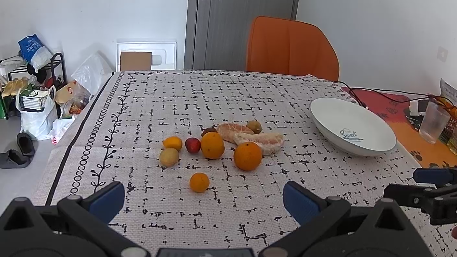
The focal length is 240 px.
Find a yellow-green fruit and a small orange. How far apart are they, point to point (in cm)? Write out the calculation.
Yellow-green fruit: at (168, 157), depth ≈ 32.8 cm
Small orange: at (248, 153), depth ≈ 33.1 cm
Offset in the image plane ≈ 11.0 cm
Depth offset = 33.1 - 32.8 = 0.3 cm
Straight-line distance = √(offset in the image plane² + depth offset²) = √(11.0² + 0.3²) = 11.0 cm
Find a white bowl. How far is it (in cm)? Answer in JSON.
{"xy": [349, 125], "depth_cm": 47.4}
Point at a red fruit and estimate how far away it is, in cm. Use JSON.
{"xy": [191, 142], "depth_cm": 35.5}
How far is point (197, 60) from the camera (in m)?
1.863
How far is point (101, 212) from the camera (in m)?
0.104
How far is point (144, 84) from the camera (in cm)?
56.9
